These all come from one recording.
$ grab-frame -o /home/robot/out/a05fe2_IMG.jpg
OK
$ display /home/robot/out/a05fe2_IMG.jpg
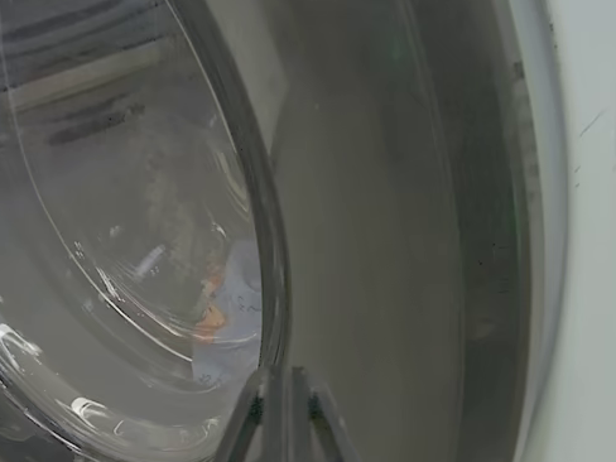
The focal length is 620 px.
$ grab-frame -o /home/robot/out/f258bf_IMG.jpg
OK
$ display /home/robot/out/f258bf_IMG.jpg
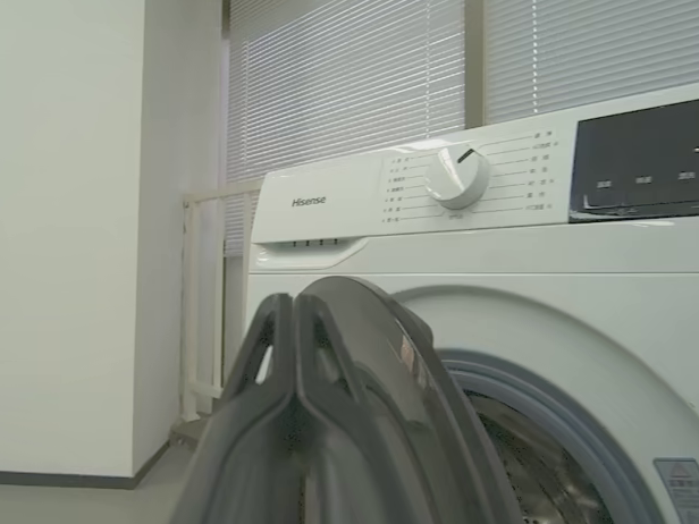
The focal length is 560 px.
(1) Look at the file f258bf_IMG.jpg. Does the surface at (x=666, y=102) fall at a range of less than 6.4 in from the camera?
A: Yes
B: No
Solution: B
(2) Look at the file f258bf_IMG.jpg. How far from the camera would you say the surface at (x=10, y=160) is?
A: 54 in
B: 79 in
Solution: A
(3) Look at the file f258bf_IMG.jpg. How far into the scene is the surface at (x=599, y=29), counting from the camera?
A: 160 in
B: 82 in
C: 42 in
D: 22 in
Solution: C
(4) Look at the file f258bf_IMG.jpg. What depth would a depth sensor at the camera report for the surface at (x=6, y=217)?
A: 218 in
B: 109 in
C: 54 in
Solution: C
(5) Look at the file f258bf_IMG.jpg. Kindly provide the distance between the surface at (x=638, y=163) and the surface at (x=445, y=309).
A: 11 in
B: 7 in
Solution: B
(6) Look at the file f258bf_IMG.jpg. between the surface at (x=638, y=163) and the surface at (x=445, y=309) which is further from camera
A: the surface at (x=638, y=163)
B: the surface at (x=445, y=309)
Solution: B
